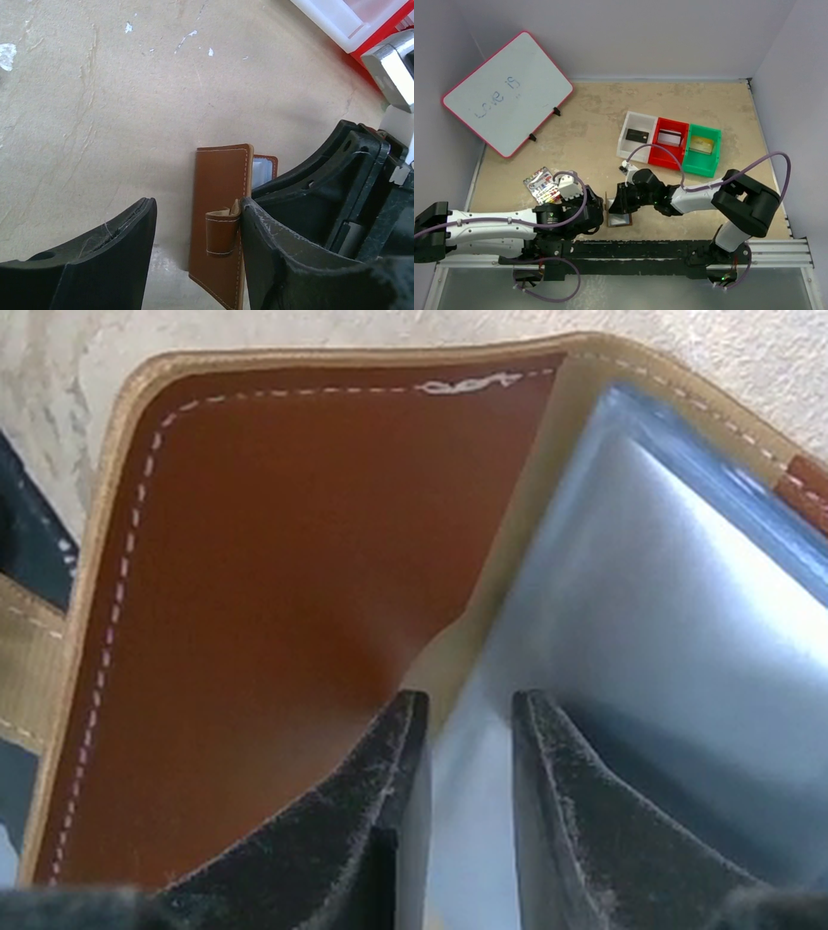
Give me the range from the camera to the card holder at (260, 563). 123 mm
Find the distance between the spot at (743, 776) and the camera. 132 mm
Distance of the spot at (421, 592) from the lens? 147 mm
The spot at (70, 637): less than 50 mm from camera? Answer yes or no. no
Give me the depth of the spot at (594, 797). 100 mm
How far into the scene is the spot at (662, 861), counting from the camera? 83 mm
